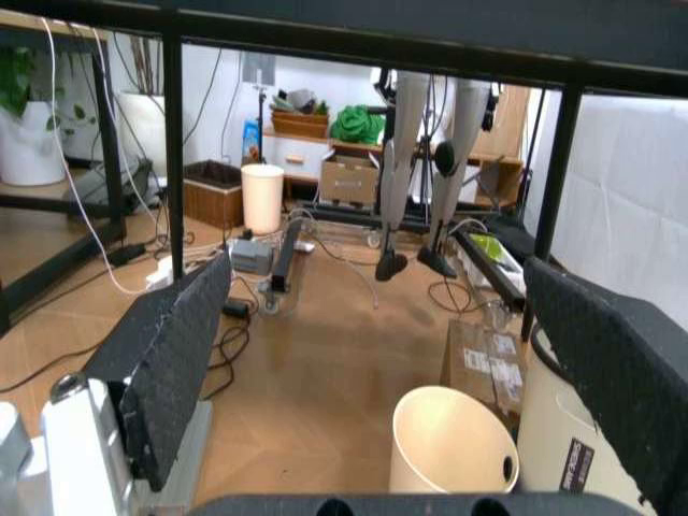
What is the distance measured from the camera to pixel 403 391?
3.704 ft

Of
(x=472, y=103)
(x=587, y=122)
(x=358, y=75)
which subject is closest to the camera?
(x=472, y=103)

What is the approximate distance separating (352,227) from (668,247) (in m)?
1.474

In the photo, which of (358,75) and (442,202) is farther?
(358,75)

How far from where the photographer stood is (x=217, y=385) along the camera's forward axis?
3.498ft

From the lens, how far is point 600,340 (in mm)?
87

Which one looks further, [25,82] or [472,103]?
[25,82]

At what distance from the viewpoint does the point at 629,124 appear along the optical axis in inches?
60.24

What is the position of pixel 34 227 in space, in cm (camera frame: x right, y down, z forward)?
(-160.2, -12.8, 178.9)

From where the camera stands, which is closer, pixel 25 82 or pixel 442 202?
pixel 442 202

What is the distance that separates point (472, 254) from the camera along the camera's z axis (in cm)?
181.5

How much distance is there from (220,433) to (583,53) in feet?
3.146

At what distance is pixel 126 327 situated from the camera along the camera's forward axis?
3.27 inches

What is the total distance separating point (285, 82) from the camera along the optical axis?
8.422ft

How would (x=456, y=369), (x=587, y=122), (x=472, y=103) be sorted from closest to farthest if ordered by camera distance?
(x=456, y=369) < (x=472, y=103) < (x=587, y=122)

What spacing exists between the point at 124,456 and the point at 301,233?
202.9 cm

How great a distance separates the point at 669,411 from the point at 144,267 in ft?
5.919

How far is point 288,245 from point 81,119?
1959mm

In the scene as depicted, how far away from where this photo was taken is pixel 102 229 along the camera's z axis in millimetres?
1670

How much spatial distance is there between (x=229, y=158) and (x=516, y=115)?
2.086m

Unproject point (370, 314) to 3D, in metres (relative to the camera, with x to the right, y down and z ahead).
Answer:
(0.120, 0.174, 1.492)

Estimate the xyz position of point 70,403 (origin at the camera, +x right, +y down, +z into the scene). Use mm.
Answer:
(-50, 20, 63)

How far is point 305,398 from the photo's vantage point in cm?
107.0
